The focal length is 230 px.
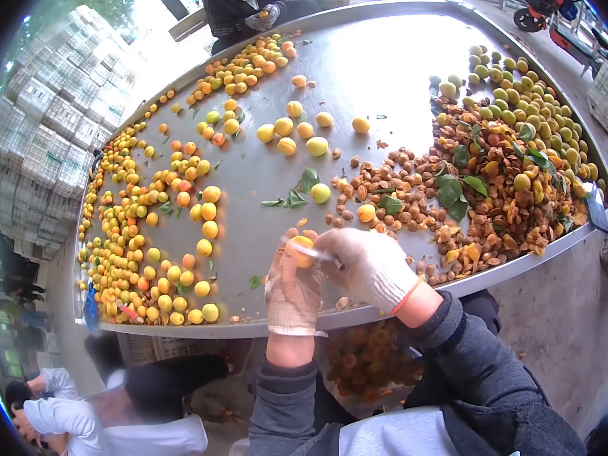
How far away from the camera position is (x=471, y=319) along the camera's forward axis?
234 mm

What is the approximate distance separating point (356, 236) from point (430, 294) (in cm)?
11.6

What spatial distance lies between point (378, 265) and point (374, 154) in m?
0.30

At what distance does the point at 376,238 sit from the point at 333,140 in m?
0.31

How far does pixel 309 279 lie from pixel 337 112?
1.364ft

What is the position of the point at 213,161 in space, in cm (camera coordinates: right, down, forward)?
(-25.1, -18.6, 59.7)

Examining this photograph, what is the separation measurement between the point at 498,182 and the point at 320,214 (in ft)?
1.24

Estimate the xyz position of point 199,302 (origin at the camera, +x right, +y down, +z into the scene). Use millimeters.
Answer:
(-243, 173, 485)

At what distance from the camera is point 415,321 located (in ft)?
0.77

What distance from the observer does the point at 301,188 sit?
1.595 ft

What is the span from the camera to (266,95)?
0.61m

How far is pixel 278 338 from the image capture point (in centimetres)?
26.3

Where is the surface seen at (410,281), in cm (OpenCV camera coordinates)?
(12.6, 6.3, 25.1)

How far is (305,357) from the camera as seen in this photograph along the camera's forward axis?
275mm

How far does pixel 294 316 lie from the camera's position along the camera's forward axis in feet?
0.87

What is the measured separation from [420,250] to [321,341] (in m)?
0.34

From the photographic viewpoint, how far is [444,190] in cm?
37.7

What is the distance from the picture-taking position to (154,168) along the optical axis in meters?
0.73
